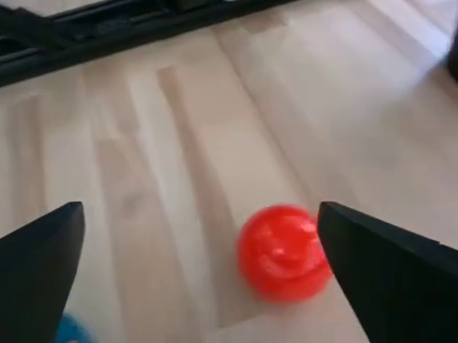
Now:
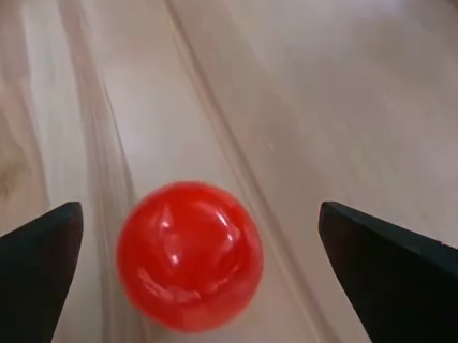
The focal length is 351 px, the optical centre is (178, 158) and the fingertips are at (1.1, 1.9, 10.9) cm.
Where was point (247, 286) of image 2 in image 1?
[321, 274]
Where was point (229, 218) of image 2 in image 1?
[312, 228]
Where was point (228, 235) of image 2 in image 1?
[311, 239]
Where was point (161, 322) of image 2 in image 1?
[265, 295]
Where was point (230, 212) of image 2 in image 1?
[312, 224]
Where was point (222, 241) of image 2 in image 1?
[308, 242]
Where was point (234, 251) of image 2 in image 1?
[316, 249]
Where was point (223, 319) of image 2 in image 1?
[305, 296]
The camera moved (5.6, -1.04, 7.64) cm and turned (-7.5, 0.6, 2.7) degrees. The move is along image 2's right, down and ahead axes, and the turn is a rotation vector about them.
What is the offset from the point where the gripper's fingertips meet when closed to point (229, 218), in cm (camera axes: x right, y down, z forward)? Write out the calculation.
Match in image 1: (312, 228)
Lens distortion: small
Corrected for the turn = (312, 228) rotated by (7.5, -0.6, -2.7) degrees = (308, 175)
Parallax in x = 308 - 229 = 79 px
Pixels from centre = 308 - 178 = 130 px
Depth = (focal length × move right - pixels from centre × move ahead) / parallax = (351 × 5.6 - 130 × 7.64) / 79 = (1965.6 - 993.2) / 79 = 972.4 / 79 = 12.3 cm
Right of the camera = (x - centre x) × depth / focal length = (229 - 178) × 12.3 / 351 = 1.8 cm
Down from the camera = (y - centre y) × depth / focal length = (218 - 158) × 12.3 / 351 = 2.1 cm
From the fingertips = (right, down, depth) - fingertips = (1.8, 2.1, 12.3) - (1.1, 1.9, 10.9) = (0.7, 0.2, 1.4) cm
Between the fingers? maybe
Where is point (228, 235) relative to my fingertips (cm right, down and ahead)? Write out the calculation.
Match in image 1: (311, 239)
Lens distortion: small
Corrected for the turn = (311, 239) rotated by (7.5, -0.6, -2.7) degrees = (307, 185)
Parallax in x = 307 - 228 = 79 px
Pixels from centre = 307 - 178 = 129 px
Depth = (focal length × move right - pixels from centre × move ahead) / parallax = (351 × 5.6 - 129 × 7.64) / 79 = (1965.6 - 985.56) / 79 = 980.04 / 79 = 12.4 cm
Right of the camera = (x - centre x) × depth / focal length = (228 - 178) × 12.4 / 351 = 1.8 cm
Down from the camera = (y - centre y) × depth / focal length = (235 - 158) × 12.4 / 351 = 2.7 cm
From the fingertips = (right, down, depth) - fingertips = (1.8, 2.7, 12.4) - (1.1, 1.9, 10.9) = (0.7, 0.8, 1.5) cm
Between the fingers? maybe
